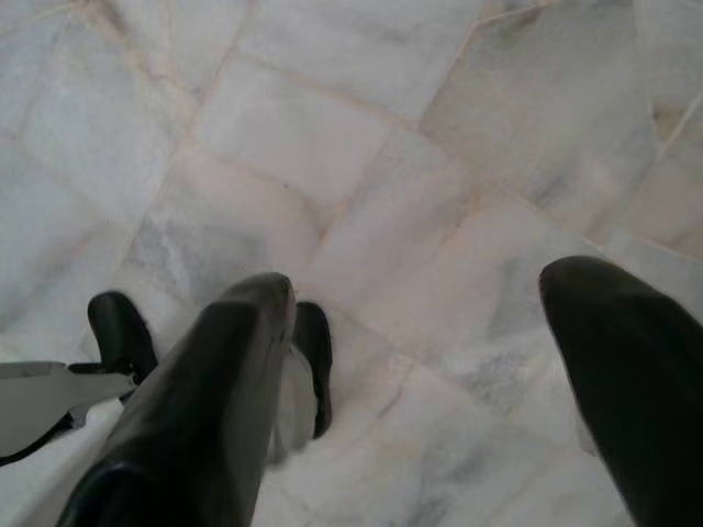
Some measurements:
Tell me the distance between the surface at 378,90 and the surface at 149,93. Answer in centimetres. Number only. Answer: 32.3
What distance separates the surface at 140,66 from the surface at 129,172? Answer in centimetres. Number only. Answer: 15.0
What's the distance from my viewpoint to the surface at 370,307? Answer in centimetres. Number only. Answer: 63.6
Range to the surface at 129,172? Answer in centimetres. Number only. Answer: 64.8
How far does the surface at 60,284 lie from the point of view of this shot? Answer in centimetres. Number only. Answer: 68.1
